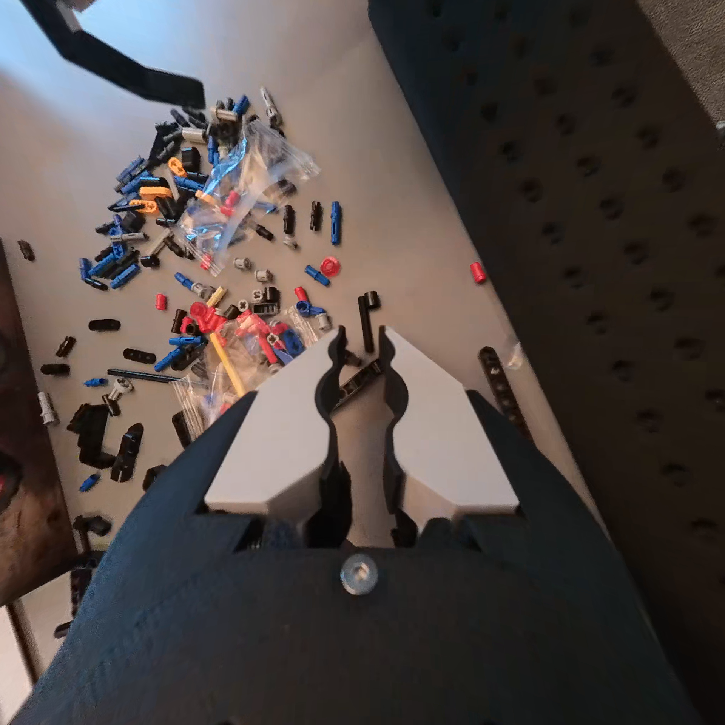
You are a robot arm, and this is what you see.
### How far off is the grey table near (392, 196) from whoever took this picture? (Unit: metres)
0.171 m

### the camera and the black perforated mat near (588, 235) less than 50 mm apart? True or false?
false

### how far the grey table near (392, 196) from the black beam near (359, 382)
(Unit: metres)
0.106 m

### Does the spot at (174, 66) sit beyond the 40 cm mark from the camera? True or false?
false

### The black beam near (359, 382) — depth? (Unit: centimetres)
16.3 cm

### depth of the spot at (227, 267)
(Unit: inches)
7.6 in

